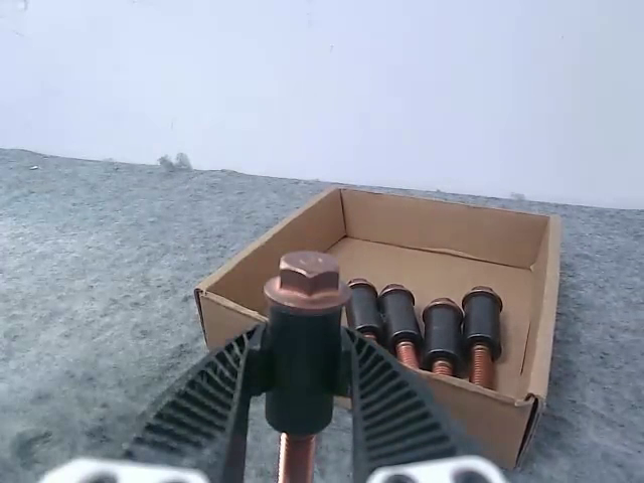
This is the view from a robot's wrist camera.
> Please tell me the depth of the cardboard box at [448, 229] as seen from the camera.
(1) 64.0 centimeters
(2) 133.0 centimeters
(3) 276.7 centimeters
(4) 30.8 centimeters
(4)
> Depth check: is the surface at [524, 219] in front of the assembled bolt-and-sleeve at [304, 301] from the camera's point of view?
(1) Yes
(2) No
(2)
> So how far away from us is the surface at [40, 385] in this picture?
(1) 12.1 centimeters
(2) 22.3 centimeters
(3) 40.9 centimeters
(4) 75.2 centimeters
(2)
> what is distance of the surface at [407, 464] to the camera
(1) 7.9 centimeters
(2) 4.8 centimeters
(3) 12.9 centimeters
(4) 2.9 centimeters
(1)
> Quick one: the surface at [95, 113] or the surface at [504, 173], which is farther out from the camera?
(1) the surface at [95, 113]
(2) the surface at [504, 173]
(1)
